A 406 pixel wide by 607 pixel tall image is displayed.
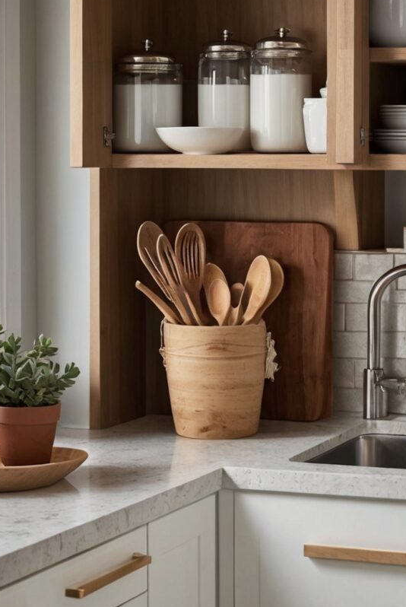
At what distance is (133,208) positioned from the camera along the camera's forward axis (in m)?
2.74

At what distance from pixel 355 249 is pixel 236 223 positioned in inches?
11.3

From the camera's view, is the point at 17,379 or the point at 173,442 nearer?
the point at 17,379

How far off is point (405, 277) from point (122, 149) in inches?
27.1

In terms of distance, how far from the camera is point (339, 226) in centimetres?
266

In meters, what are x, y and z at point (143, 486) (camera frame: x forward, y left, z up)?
(2.03, 0.10, -0.31)

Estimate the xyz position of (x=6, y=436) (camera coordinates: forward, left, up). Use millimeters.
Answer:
(2044, 339, -230)

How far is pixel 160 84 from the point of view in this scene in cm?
255

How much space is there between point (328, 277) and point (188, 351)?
39 cm

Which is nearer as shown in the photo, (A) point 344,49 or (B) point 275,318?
(A) point 344,49

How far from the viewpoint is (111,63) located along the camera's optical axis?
2519mm

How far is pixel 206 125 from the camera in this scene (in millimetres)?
2521

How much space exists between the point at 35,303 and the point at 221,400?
52 cm

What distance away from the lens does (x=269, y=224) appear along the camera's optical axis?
2.71 metres

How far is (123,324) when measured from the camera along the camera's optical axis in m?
2.71

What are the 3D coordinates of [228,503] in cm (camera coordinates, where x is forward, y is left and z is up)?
(219, -5, -37)

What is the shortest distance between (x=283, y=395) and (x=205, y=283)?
1.03ft

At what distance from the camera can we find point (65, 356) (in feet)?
8.77

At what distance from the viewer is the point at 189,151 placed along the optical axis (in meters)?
2.47

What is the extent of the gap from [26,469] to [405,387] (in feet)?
3.35

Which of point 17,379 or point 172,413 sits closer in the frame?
point 17,379
